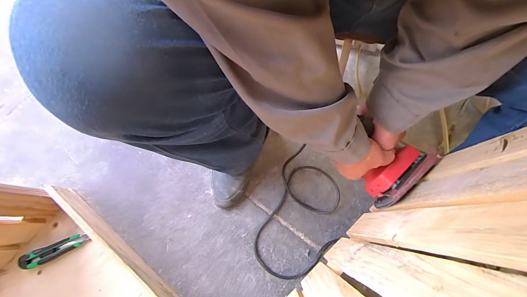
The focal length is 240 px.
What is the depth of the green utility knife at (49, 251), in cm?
56.3
